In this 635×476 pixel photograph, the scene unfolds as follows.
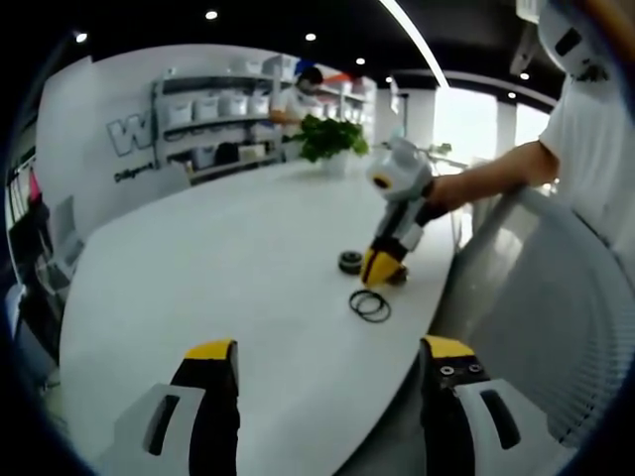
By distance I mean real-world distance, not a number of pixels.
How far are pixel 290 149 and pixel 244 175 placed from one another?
0.493 m

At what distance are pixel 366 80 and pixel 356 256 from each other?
5204mm

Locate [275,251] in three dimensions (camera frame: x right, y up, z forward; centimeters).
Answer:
(-8.9, -1.5, 38.0)

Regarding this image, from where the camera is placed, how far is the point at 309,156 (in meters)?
0.922

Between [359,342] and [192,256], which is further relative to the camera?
[192,256]

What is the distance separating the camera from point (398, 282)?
29.4 centimetres

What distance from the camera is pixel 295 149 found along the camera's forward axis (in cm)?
142.6

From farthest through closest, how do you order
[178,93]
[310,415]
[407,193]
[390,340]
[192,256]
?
1. [178,93]
2. [192,256]
3. [407,193]
4. [390,340]
5. [310,415]

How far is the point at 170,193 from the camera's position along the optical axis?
1006 mm

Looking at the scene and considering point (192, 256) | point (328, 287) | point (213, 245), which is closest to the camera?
point (328, 287)

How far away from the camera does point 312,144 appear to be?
2.913 ft

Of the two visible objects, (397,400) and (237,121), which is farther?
(237,121)

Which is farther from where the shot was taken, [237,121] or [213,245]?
[237,121]

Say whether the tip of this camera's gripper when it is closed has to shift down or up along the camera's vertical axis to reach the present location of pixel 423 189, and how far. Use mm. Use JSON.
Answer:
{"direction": "up", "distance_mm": 129}

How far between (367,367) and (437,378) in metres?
0.138

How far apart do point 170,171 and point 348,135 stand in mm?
1054

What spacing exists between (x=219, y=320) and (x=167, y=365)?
0.096m

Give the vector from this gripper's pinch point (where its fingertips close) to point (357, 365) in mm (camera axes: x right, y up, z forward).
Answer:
(31, -65, 70)

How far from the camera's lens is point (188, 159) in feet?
6.520

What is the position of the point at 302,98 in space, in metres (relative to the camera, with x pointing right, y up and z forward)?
(-0.175, 1.166, 1.410)

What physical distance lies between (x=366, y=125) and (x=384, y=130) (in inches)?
30.53

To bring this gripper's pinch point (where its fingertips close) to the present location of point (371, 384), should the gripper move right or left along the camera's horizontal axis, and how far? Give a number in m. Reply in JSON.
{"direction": "right", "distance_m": 0.042}

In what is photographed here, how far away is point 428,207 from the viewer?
255 millimetres

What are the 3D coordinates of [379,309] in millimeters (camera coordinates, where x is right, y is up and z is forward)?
(70, -84, 251)

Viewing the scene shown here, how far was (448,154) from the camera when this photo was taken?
11.175ft

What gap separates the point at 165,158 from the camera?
181.7cm

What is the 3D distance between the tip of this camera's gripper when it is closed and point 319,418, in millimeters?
97
